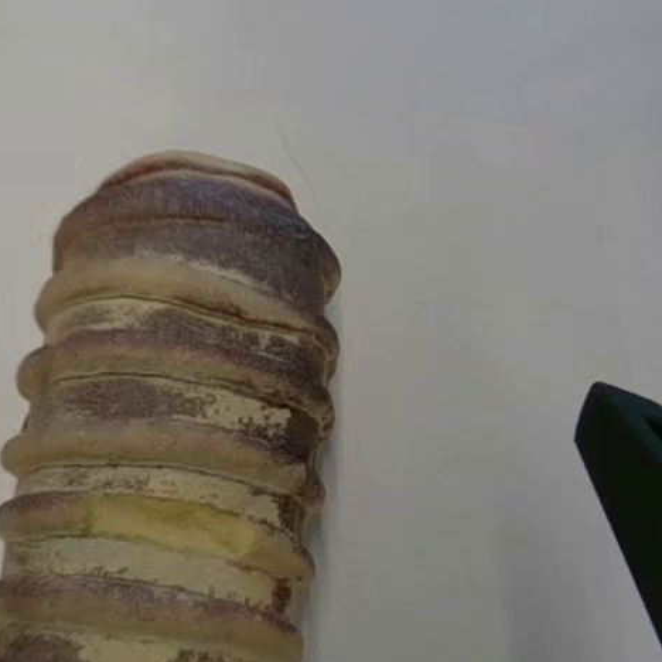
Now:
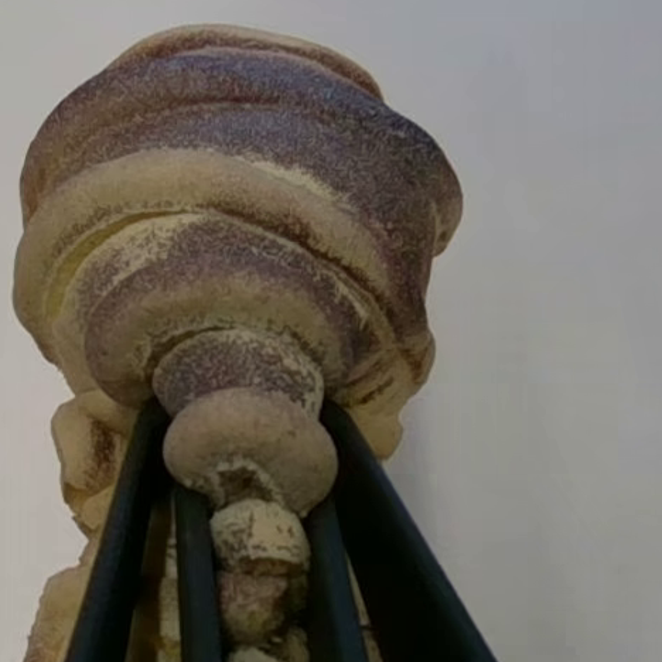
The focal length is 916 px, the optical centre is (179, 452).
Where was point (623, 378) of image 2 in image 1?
[498, 323]
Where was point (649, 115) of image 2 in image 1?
[542, 64]
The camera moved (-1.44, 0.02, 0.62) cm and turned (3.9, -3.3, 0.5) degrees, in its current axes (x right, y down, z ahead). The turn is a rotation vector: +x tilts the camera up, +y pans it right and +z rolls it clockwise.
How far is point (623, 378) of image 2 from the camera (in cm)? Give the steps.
Match in image 1: (498, 323)
Lens distortion: small
With the camera's turn undone = (498, 323) rotated by (-3.9, 3.3, -0.5) degrees = (555, 381)
Shift in x = 555 − 623 = -68 px
Pixels from centre = 555 − 179 = 376 px
Depth = (focal length × move right − pixels from centre × move ahead) ÷ shift = (916 × (-1.44) − 376 × 0.62) ÷ (-68) = (-1319.04 − 233.12) ÷ (-68) = -1552.16 ÷ (-68) = 22.8 cm
